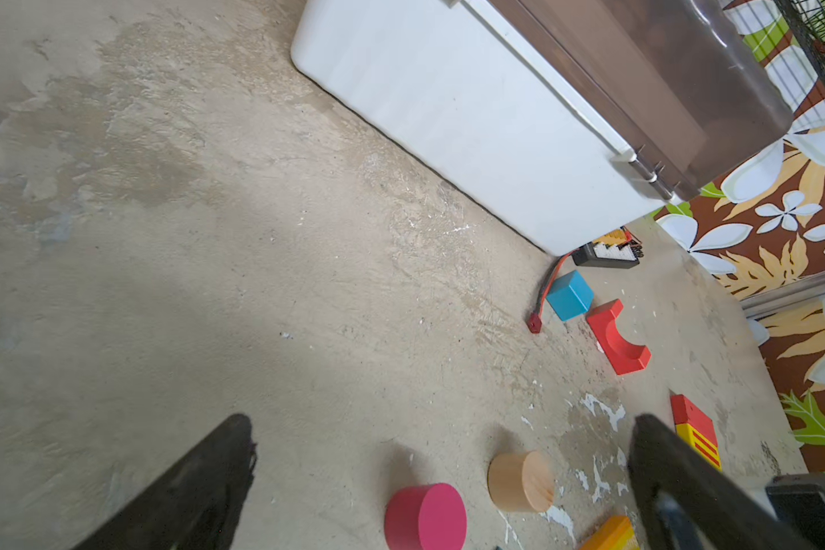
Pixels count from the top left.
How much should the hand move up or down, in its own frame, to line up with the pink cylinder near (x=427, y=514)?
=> 10.8cm down
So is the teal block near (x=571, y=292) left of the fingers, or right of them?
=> right
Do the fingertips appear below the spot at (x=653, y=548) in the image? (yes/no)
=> no
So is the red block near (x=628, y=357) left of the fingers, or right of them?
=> right
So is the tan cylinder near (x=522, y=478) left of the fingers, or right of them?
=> right
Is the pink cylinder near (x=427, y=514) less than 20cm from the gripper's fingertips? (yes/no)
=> yes
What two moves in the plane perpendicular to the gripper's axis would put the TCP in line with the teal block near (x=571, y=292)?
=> 12.5cm right / 12.8cm down
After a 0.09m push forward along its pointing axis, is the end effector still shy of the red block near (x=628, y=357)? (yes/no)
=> yes
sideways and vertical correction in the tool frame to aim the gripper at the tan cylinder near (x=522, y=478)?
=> 4.9cm right / 13.9cm down
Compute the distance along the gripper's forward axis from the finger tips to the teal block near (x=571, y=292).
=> 22.8cm
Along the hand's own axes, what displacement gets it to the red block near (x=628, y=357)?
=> 19.0cm right / 19.7cm down / 22.1cm forward
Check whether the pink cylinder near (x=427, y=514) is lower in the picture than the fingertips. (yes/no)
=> yes
